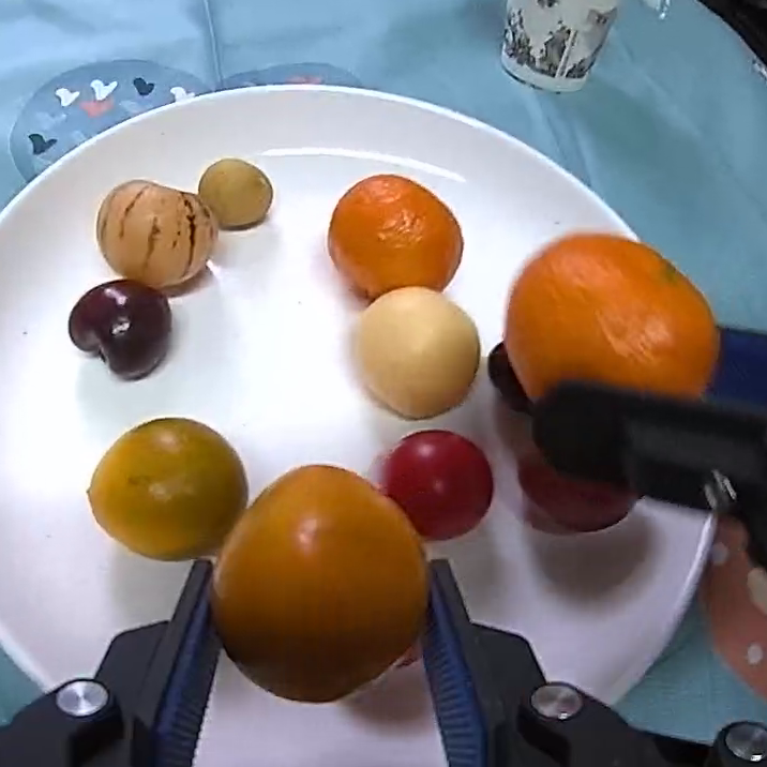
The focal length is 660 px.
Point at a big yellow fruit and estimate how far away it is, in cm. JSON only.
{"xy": [321, 567], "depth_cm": 9.7}
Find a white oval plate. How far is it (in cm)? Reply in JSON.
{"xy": [18, 417], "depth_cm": 18.9}
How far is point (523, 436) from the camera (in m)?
0.211
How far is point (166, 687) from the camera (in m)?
0.080
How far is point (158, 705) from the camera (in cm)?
7.6
